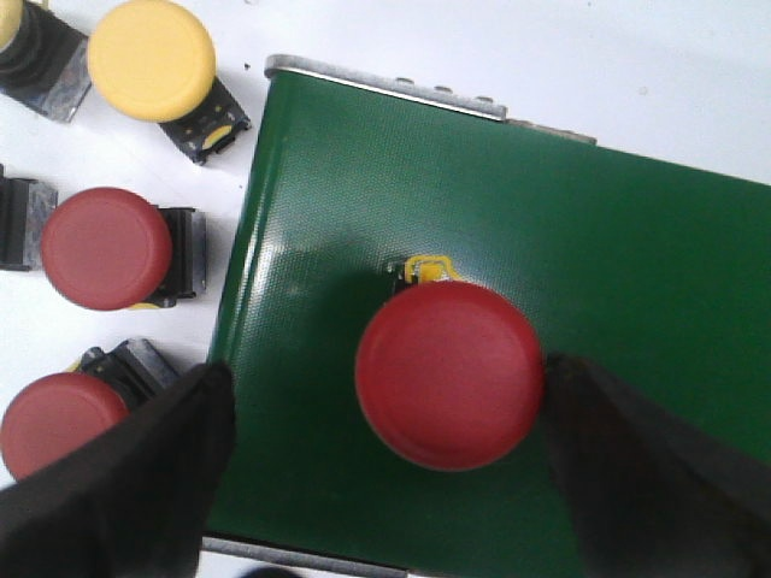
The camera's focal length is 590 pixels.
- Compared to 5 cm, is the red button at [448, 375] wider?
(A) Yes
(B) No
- B
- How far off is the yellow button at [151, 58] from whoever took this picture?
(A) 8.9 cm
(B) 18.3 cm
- B
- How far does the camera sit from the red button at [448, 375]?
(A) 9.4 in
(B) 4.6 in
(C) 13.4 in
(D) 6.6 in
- B
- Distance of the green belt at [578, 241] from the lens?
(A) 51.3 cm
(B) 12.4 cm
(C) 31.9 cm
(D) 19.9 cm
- D
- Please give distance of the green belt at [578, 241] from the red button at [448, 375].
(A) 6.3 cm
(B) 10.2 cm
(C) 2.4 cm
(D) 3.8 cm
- B
